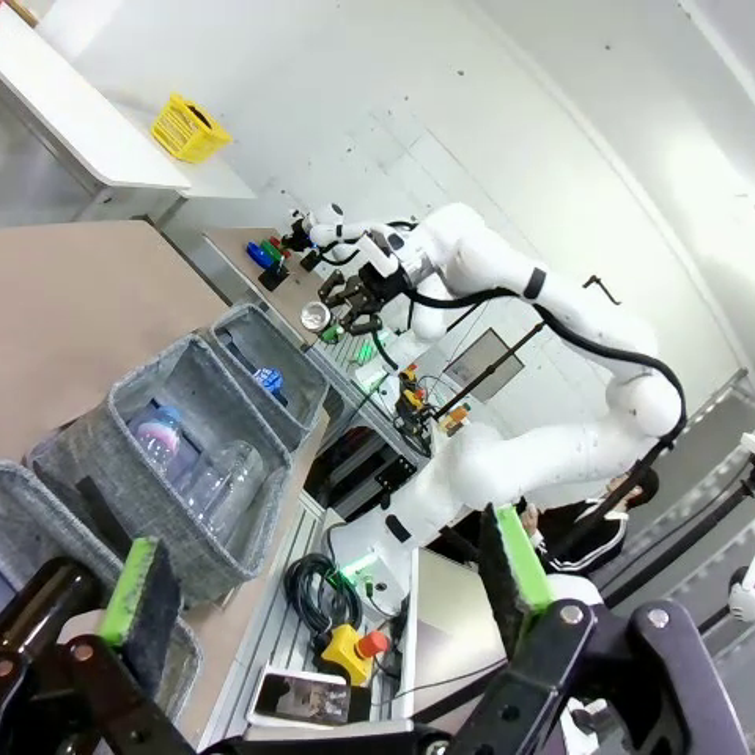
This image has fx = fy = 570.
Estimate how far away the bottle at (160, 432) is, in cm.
68.9
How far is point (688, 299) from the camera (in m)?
3.027
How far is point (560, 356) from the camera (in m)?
3.358
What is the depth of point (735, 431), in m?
2.903
